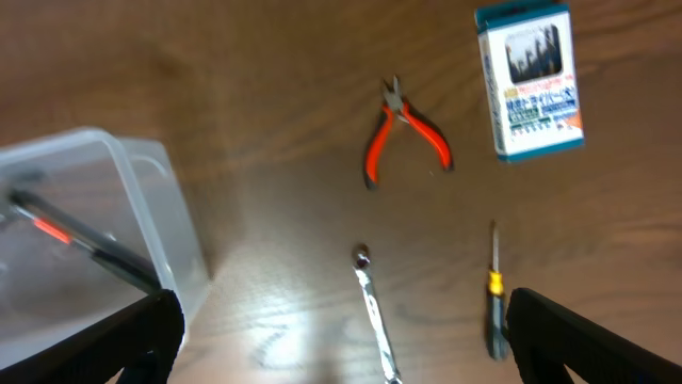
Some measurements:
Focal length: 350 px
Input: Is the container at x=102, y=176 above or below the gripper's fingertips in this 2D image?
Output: above
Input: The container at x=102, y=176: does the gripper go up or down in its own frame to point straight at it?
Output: down
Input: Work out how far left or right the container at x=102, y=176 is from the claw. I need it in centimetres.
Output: left by 24.1
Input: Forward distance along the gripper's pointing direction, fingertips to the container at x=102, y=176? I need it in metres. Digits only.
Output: 0.249
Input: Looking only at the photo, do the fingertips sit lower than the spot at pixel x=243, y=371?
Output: no
